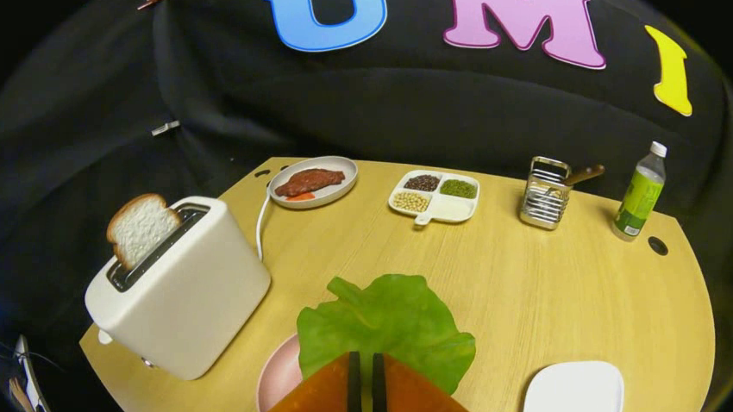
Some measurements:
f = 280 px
* **distance camera to the pale wooden table at <553, 296>:** 0.293 m
* **line length the pink plate at <276, 373> to the pale wooden table at <553, 296>:** 0.352 m
* **range to the white toaster at <182, 286>:** 0.224 m
* **viewer distance to the metal rack at <545, 194>:** 0.389 m
* **depth of the white tray at <574, 406>:** 0.153 m
* **distance between the white tray at <574, 406> and the spot at pixel <283, 290>:** 0.410 m
* **distance camera to the pink plate at <276, 373>:** 0.229 m
* **the spot at pixel <375, 168> compared to the spot at pixel <253, 268>, nearer:** the spot at pixel <253, 268>
